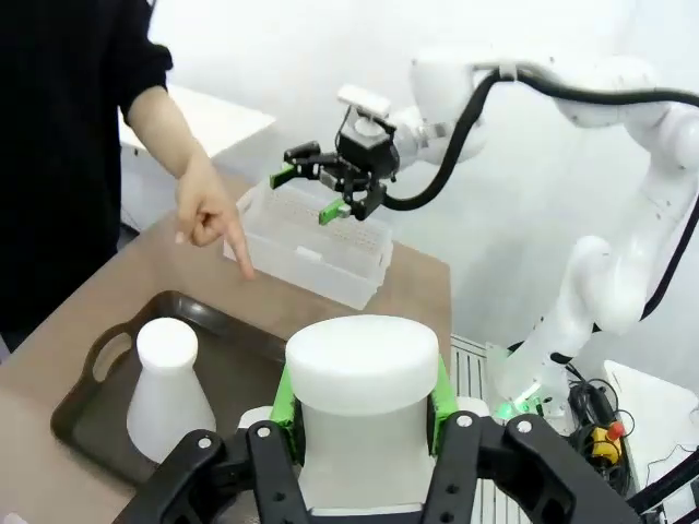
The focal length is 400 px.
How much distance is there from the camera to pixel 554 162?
1233 mm

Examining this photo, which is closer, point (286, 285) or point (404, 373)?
point (404, 373)

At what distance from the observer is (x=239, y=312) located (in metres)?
0.590

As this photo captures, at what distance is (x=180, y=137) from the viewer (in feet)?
1.689

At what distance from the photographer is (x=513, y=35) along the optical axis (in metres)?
1.027

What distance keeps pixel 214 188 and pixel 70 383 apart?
1.049 ft

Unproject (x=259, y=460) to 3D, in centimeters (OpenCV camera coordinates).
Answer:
(-2.3, 4.9, 9.1)

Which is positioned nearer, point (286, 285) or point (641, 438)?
point (286, 285)

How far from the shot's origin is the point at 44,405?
35.3 cm

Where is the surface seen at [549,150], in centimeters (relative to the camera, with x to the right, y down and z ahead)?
(69.8, -40.8, 121.6)

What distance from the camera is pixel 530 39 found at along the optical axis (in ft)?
3.348

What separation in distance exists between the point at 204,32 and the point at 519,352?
1447mm

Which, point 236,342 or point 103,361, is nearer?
point 103,361

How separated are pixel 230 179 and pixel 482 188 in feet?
2.913

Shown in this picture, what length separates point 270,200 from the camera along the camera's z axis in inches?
31.87

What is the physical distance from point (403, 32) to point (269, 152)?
2.155ft

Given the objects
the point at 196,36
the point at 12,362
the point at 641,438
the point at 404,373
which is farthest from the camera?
the point at 196,36

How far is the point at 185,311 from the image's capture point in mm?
537

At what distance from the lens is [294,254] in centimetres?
63.1

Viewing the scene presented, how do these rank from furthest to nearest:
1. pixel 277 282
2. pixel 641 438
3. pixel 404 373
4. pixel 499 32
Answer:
pixel 499 32, pixel 641 438, pixel 277 282, pixel 404 373

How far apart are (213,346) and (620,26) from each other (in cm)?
144.9

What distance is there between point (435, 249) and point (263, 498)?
1502 mm

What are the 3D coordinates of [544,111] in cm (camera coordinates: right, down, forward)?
(65.6, -52.3, 114.9)
